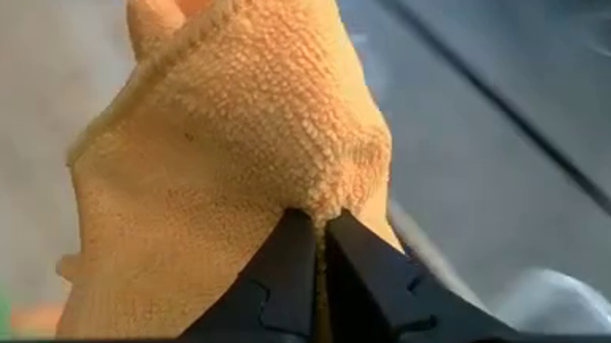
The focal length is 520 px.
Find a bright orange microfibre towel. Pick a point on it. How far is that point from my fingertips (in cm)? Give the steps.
Where the fingertips would meet: pixel (324, 231), depth ~ 10.9 cm
Bright orange microfibre towel: pixel (238, 134), depth ~ 11.0 cm
Forward = object depth - fingertip depth = 11.0 - 10.9 = 0.1 cm
Right of the fingertips ~ -1.8 cm
Down from the fingertips ~ -2.1 cm
Total distance = sqrt(forward**2 + right**2 + down**2) = sqrt(0.1**2 + (-1.8)**2 + (-2.1)**2) = 2.8 cm
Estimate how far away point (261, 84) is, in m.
0.107
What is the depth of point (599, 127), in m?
1.993
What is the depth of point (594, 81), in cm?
215.5
